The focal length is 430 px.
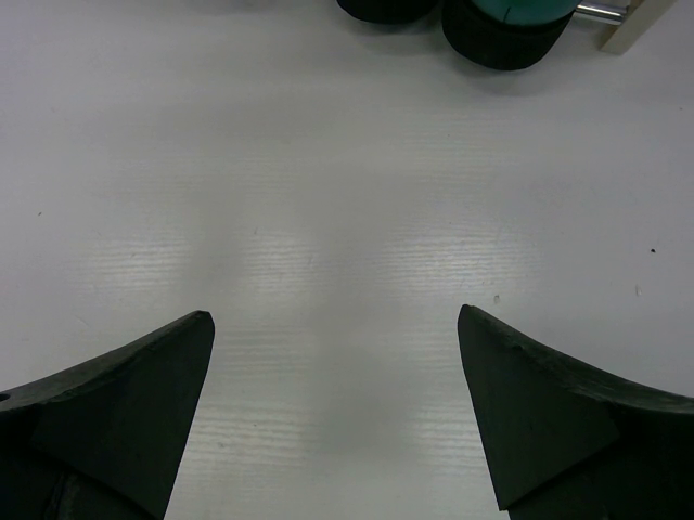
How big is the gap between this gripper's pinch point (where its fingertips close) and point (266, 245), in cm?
15.3

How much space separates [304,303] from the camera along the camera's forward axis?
0.28 m

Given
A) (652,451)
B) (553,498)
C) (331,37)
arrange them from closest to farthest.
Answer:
(652,451) < (553,498) < (331,37)

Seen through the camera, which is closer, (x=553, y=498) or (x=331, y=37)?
(x=553, y=498)

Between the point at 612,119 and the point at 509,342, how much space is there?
0.26m

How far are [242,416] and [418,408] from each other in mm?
115

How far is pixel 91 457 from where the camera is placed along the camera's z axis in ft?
0.26

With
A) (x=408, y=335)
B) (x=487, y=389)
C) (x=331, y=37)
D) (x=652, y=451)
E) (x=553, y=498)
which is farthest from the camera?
(x=331, y=37)

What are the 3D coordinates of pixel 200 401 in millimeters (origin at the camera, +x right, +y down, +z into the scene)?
(-98, 91, 282)

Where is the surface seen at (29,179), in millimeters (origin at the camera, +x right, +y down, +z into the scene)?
(-227, -60, 301)

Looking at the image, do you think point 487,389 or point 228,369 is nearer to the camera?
point 487,389

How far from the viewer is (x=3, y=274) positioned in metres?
0.30

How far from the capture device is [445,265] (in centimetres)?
28.3

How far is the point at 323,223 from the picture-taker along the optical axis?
28.9cm

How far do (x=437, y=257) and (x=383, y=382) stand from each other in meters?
0.09

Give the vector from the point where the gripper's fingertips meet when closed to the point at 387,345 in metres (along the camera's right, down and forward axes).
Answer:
(0.030, 0.034, 0.131)

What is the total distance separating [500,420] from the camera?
10.9 cm

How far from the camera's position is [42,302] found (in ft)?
0.96

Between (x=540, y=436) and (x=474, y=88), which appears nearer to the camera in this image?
(x=540, y=436)

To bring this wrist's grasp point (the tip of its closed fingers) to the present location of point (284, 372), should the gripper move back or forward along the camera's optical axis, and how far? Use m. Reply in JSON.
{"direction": "forward", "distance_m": 0.133}

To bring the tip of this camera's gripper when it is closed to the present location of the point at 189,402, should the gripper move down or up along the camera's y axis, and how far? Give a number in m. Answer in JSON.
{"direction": "down", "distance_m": 0.022}

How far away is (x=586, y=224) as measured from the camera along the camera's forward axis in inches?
11.09

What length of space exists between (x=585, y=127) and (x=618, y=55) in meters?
0.06

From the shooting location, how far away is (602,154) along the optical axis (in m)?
0.28

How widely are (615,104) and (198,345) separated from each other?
30.6cm

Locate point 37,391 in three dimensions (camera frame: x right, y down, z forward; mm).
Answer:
(-59, 24, 80)

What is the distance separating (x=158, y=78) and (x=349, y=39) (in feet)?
0.46
